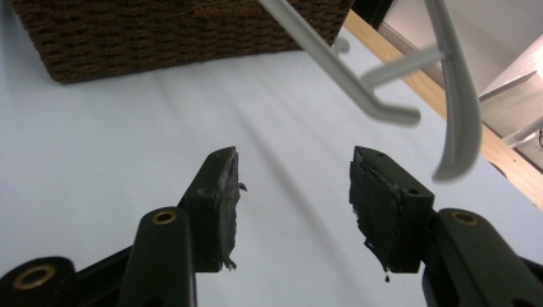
Give the 3D distance separating the spot at (345, 225) and the spot at (313, 77). I need it in cm.
Answer: 21.1 centimeters
Give the 3D distance separating the spot at (218, 97) and the spot at (322, 204). I need it in cm.
Answer: 16.7 centimeters
Give the 3D distance separating the spot at (101, 45) and the spot at (483, 192). I need it in cm.
Answer: 44.7 centimeters
am i right that the spot at (200, 265) is further from camera than the spot at (483, 192)
Answer: no
At what distance from the camera does the spot at (322, 204) appear in cm?
Answer: 27.0 centimeters
Given 14 centimeters, is the spot at (218, 97) nearer the camera than that?
Answer: no
I'd like the distance from the camera to the spot at (101, 45). I need it in cm.
Answer: 27.5 centimeters
